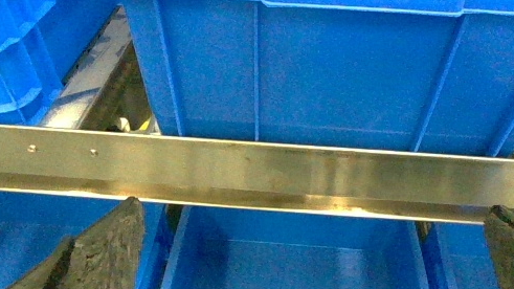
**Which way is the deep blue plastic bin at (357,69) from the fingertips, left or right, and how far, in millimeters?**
55 millimeters to the right

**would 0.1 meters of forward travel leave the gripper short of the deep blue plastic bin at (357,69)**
yes

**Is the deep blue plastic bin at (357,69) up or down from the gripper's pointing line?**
down

